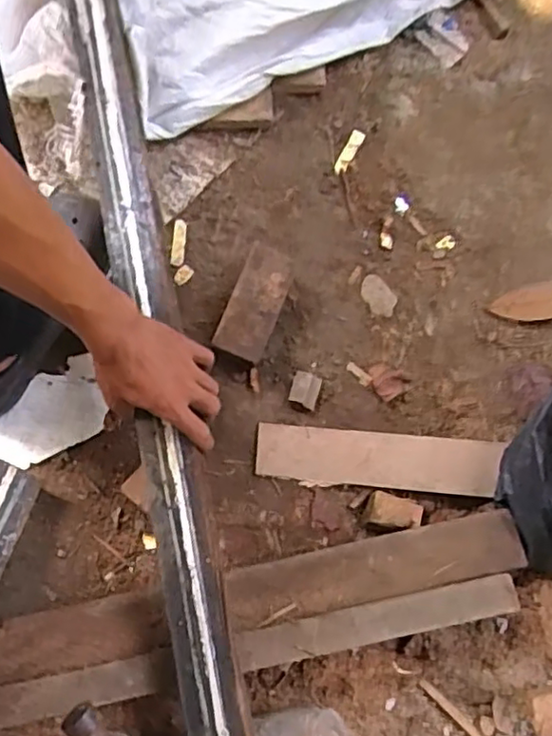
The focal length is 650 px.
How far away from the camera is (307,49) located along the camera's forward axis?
0.864 m

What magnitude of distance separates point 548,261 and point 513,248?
4.2 cm

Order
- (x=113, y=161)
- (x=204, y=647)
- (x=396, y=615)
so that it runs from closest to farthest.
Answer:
(x=204, y=647) → (x=396, y=615) → (x=113, y=161)

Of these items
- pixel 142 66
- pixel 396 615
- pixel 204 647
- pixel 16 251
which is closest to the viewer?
pixel 16 251

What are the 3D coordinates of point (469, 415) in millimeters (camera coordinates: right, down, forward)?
(209, 62, 768)

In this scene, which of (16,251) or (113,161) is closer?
(16,251)

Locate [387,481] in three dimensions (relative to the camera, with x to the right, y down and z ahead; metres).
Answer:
(0.115, 0.129, 0.718)

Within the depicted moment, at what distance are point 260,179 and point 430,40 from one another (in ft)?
0.916

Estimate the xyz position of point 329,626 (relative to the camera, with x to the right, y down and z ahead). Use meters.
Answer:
(0.051, 0.256, 0.617)

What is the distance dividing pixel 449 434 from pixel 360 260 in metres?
0.227

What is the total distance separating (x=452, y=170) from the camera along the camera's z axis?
0.848 m

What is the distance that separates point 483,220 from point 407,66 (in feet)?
0.730

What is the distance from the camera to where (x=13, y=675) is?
0.563m

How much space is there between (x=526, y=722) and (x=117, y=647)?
0.428 m

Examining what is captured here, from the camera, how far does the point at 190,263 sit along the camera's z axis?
2.623 feet

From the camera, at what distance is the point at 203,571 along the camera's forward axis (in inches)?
22.20

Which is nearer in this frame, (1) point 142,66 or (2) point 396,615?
(2) point 396,615

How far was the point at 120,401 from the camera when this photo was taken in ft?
1.910

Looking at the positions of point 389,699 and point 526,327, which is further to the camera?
point 526,327

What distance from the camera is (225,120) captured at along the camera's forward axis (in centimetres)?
84.8

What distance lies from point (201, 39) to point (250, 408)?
1.428 feet

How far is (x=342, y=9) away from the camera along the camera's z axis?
879 mm

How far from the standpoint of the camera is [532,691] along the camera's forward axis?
666 mm
